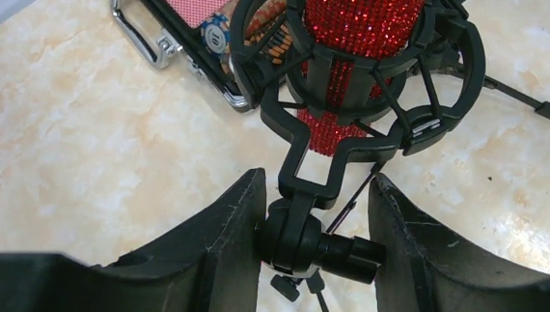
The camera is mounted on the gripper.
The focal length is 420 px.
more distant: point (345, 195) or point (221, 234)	Point (345, 195)
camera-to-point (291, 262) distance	11.9 cm
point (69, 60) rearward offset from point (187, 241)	36.7 cm
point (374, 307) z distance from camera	33.7 cm
